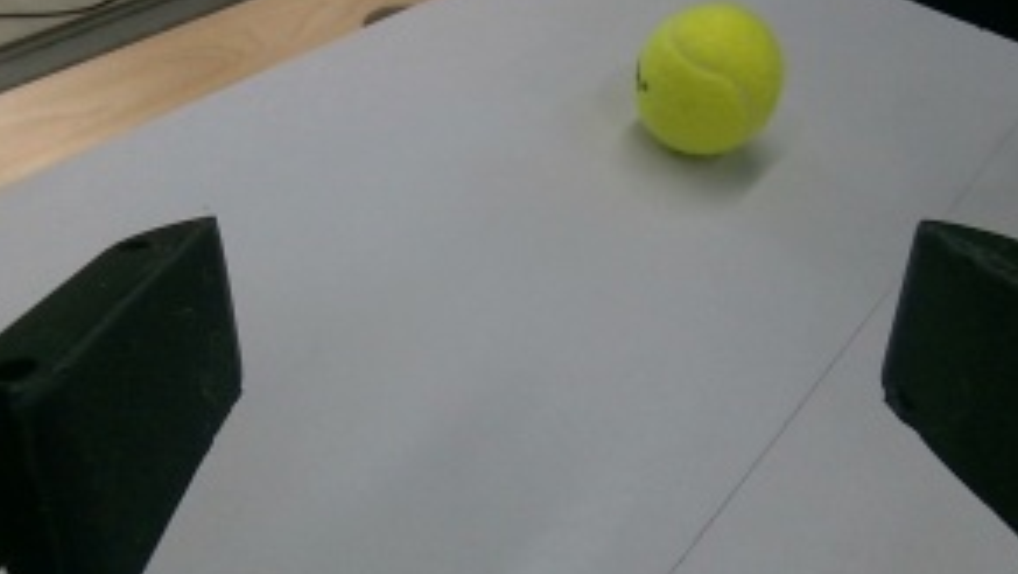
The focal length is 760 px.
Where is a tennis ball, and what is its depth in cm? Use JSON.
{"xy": [711, 68], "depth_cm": 32.0}
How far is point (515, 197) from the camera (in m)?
0.33
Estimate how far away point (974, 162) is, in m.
0.38
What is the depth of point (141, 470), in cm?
7.6
